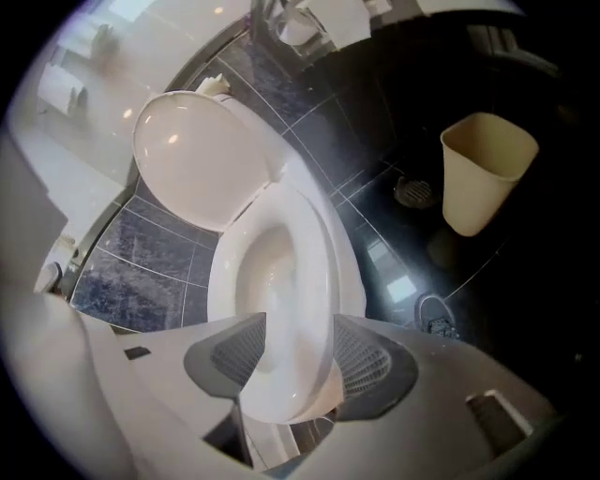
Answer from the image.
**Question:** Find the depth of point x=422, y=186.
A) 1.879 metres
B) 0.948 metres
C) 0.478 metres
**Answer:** C

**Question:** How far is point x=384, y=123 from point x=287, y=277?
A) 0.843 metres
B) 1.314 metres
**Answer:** A

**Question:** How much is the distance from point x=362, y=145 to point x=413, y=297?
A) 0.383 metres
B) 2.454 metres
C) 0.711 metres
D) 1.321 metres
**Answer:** C

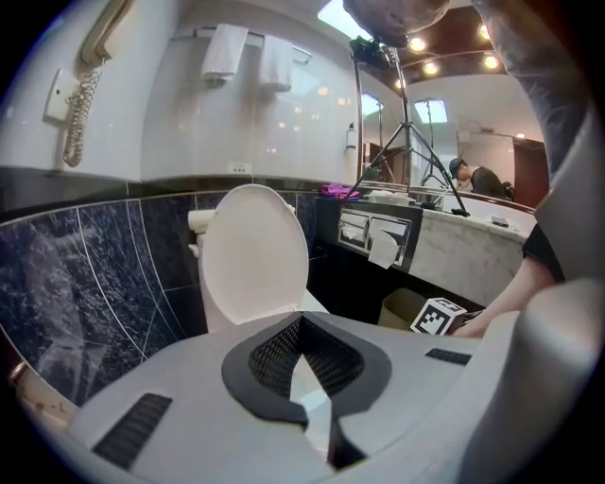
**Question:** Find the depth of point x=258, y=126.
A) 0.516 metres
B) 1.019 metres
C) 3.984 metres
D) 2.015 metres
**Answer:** A

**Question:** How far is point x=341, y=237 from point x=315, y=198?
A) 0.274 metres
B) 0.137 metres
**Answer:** A

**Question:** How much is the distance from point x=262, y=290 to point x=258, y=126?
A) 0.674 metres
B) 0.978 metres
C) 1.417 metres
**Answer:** A

